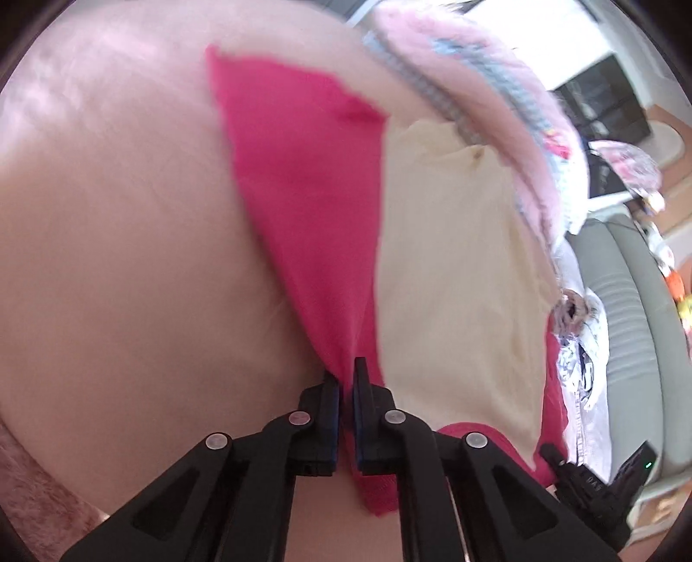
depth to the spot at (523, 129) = 43.8cm
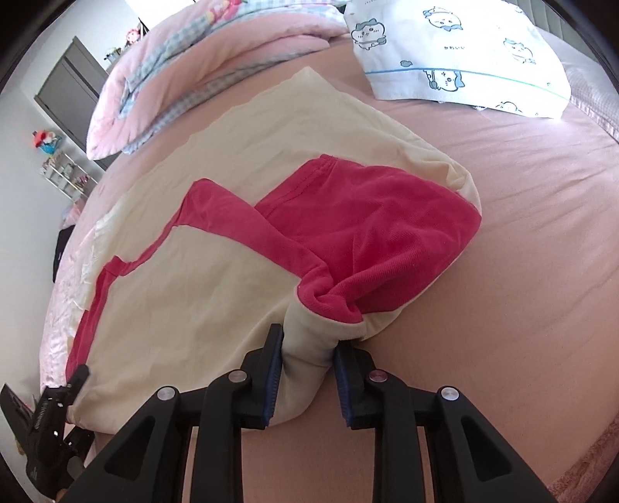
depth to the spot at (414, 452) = 4.1cm
